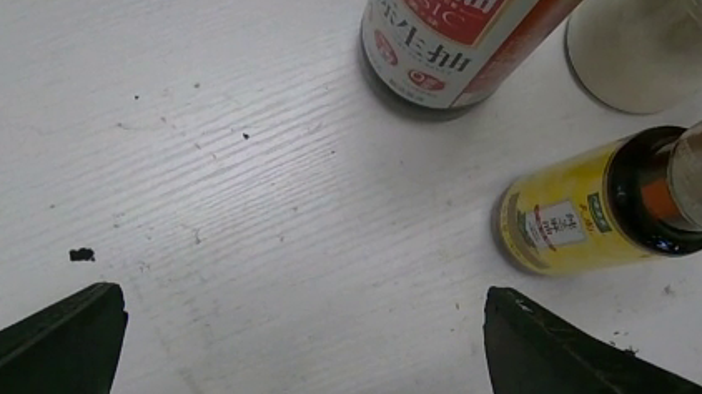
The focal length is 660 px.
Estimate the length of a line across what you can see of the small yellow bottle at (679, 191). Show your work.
Physical span ≈ 3.5 cm
Edge pixels: (663, 127), (695, 251)
Apparent span = √((695 − 663)² + (251 − 127)²) = 128 px
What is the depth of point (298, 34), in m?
0.29
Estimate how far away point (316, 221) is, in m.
0.28
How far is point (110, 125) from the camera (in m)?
0.28
